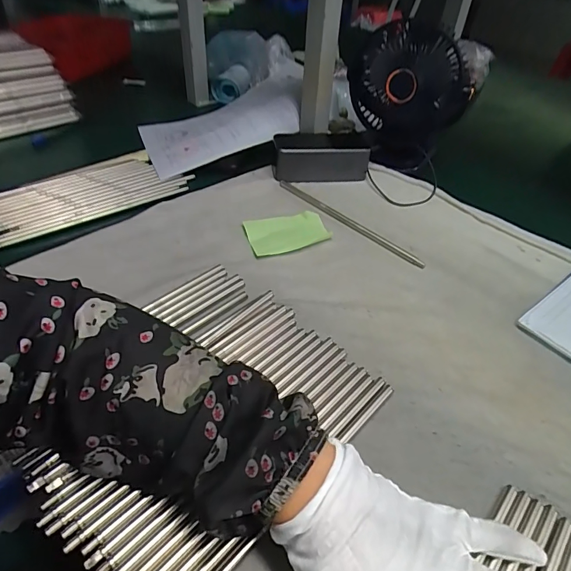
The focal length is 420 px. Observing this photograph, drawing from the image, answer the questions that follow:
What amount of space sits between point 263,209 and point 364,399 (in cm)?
28.7

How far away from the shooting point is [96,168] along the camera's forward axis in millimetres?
589

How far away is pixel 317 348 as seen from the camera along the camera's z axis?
362 mm

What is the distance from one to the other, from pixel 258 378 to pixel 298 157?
0.40 meters

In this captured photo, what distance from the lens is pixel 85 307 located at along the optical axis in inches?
9.11

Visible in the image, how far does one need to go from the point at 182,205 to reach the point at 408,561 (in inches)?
17.28

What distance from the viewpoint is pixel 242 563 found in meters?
0.24

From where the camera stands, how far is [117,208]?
0.51 meters

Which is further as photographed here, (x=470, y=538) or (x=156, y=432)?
(x=470, y=538)

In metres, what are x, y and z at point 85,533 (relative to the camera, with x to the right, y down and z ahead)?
(-0.117, 0.145, 0.244)

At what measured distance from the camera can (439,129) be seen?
59.6 centimetres

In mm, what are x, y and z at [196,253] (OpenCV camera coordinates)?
(-99, -35, 458)

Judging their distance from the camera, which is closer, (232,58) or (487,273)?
(487,273)

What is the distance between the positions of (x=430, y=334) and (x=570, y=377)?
4.71 inches

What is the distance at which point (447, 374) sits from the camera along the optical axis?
0.35m

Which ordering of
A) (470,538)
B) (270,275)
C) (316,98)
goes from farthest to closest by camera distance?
(316,98)
(270,275)
(470,538)

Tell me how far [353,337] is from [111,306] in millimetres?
215

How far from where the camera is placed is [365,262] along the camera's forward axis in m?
0.46

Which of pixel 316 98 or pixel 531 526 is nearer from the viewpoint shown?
pixel 531 526

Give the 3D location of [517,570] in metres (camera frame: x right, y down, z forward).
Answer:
(0.136, 0.168, 0.245)

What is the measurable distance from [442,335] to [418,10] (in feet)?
2.54

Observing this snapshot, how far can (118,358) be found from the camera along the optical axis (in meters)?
0.22

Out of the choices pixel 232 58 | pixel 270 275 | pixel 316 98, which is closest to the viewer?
pixel 270 275
